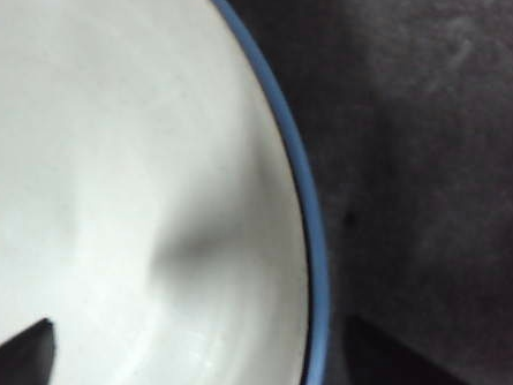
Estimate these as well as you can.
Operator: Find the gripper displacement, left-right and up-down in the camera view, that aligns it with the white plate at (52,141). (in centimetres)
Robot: left by 4.5 centimetres, then up by 3.4 centimetres
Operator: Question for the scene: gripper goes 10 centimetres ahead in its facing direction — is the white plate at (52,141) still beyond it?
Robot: no
